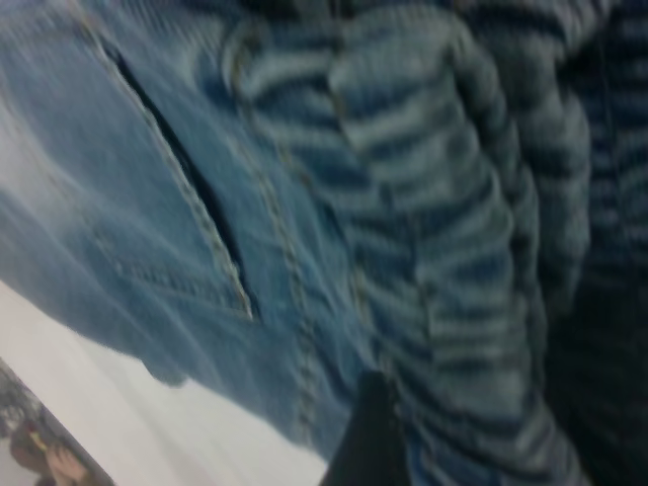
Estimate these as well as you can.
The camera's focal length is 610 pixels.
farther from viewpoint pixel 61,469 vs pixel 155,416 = pixel 61,469
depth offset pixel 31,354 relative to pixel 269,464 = 33.5 centimetres
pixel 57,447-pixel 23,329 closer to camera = pixel 23,329
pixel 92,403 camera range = 68.0 centimetres
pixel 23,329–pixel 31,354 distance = 7.5 centimetres
